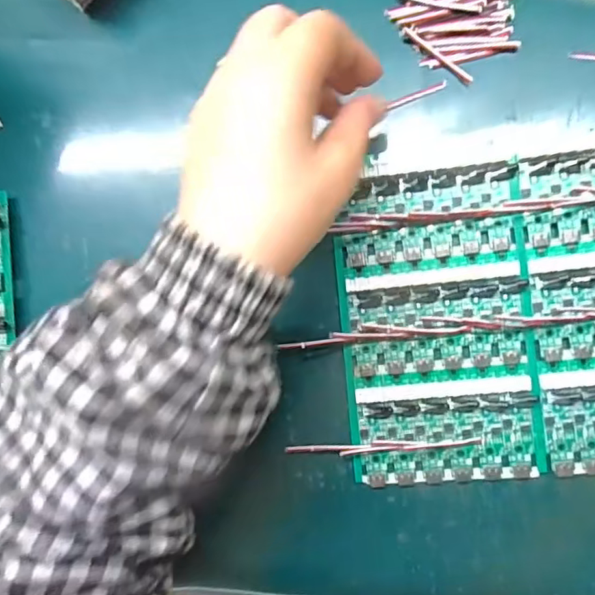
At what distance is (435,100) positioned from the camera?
30.1cm

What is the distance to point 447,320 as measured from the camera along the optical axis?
28.4 cm

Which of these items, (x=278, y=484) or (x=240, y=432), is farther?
(x=278, y=484)

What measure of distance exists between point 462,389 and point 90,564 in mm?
198

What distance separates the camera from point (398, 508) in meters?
0.284

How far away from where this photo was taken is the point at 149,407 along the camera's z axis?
19.0cm

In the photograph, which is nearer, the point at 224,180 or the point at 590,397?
the point at 224,180

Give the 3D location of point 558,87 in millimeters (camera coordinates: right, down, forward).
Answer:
(146, -116, 287)

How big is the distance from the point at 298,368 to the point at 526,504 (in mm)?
151

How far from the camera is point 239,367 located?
0.672 ft

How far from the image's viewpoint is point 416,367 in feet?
0.944

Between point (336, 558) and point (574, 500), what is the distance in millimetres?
145

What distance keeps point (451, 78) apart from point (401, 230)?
0.090 m

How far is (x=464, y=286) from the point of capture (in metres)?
0.283

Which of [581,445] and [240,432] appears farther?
[581,445]

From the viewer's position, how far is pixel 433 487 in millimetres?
282

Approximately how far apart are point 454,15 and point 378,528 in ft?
0.967

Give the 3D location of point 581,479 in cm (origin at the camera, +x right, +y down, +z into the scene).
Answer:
(15.6, 10.0, 26.3)

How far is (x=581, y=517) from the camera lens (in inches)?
10.27

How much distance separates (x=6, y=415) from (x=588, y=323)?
11.47 inches

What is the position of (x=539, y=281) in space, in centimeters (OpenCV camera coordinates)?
(13.4, -0.8, 27.5)
